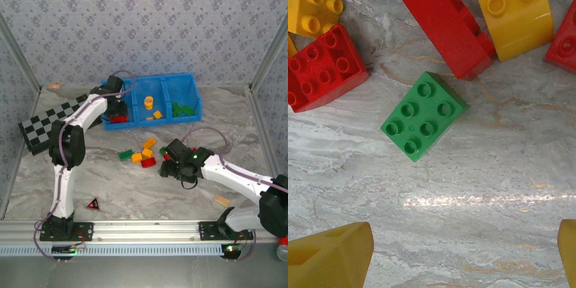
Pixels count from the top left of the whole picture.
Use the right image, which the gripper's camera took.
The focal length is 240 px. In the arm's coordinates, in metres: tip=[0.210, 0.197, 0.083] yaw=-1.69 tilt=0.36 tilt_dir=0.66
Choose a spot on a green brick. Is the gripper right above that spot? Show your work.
Green brick: pixel (423, 115)
Spot straight below the gripper: (491, 177)
Offset right in the picture ≈ -0.038 m
Offset up in the picture ≈ 0.044 m
Picture right, in the arm's axes = (cos(yaw), sin(yaw)) = (cos(-1.69), sin(-1.69)) = (-0.119, -0.993)
Picture up, in the arm's axes = (-sin(yaw), cos(yaw)) = (0.993, -0.119)
Move = offset right * picture right + offset up * picture up = -0.038 * (-0.119, -0.993) + 0.044 * (0.993, -0.119) = (0.048, 0.032) m
Target = tip + move = (0.210, 0.197) + (0.048, 0.032) = (0.258, 0.229) m
Distance to move = sqrt(0.048^2 + 0.032^2) = 0.058 m
Lined up (within 0.02 m)? 0.058 >= 0.02, so no
